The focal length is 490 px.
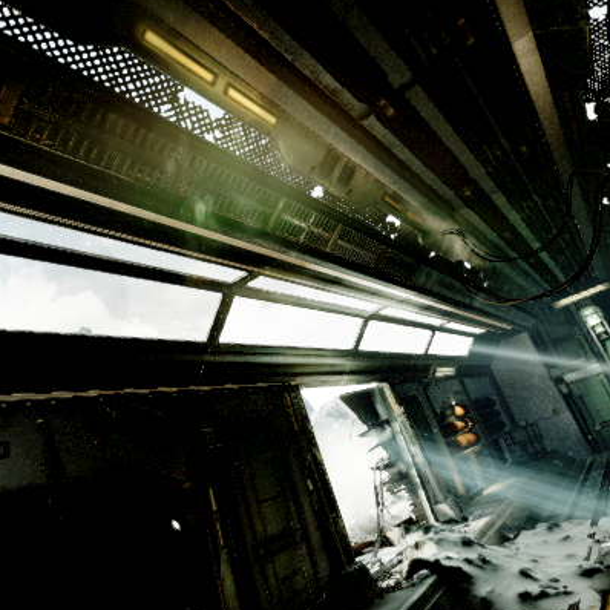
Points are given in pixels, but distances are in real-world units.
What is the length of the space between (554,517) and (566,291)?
7.96 m

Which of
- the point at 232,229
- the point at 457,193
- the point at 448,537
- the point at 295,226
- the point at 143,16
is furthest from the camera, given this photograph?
the point at 448,537

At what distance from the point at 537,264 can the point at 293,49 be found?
354 inches

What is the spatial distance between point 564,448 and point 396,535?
9.67m

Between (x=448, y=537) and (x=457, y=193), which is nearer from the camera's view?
(x=457, y=193)

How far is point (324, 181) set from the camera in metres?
4.78

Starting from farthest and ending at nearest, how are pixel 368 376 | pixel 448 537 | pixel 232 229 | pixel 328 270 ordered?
1. pixel 368 376
2. pixel 448 537
3. pixel 328 270
4. pixel 232 229

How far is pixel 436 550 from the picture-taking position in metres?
7.17

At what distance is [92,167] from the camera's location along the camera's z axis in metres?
2.94

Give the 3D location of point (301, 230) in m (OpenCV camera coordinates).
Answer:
(-0.05, -0.78, 4.93)

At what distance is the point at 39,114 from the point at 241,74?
147cm

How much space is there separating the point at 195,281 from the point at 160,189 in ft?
5.43

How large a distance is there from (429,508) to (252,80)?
8.45 metres

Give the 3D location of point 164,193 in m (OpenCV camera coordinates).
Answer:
(-1.03, -0.82, 3.45)

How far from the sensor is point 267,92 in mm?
3667

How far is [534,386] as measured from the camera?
666 inches

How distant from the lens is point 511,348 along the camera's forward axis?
17.4 metres

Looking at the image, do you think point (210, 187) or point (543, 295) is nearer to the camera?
point (210, 187)

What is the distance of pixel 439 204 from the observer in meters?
7.07

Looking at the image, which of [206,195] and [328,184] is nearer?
[206,195]

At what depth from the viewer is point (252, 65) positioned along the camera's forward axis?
336 centimetres

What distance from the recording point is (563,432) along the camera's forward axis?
1643 cm

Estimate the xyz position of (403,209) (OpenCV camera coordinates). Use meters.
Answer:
(1.25, -1.26, 6.32)
